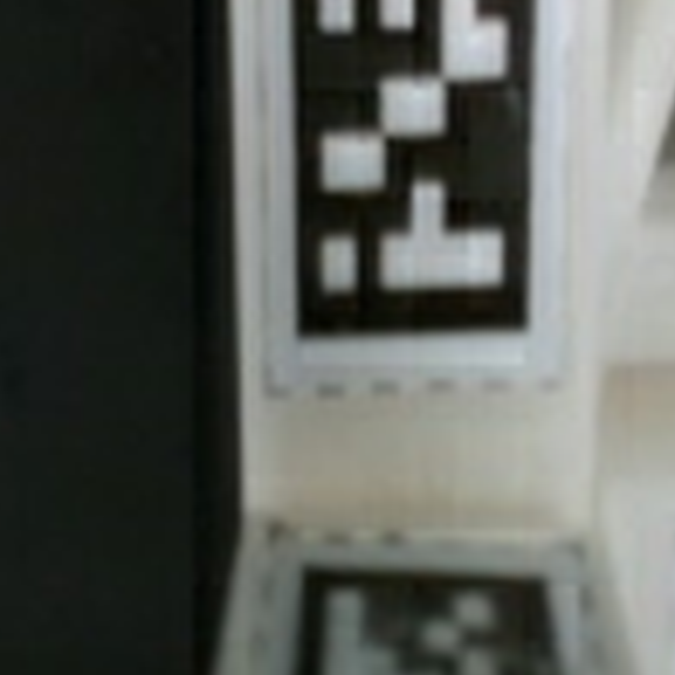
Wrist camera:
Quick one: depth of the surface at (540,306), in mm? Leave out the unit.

92

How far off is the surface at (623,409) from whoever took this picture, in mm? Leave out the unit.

99

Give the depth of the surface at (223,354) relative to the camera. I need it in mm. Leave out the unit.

198

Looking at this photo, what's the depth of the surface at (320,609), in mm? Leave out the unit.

77

